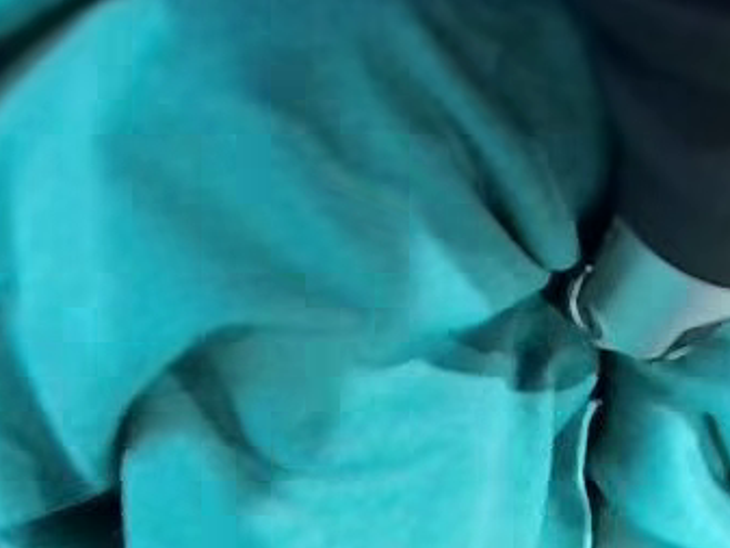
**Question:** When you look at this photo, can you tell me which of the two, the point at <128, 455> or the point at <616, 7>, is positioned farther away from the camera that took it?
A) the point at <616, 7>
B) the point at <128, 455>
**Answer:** B

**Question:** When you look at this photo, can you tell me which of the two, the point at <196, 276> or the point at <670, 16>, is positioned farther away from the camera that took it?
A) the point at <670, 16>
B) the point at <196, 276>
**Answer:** B

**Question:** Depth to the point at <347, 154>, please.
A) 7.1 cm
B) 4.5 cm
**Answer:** A

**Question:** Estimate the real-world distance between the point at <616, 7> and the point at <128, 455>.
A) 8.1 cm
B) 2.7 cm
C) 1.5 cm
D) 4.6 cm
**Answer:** A

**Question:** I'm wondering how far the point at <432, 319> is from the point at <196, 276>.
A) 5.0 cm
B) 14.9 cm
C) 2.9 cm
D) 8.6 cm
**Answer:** C

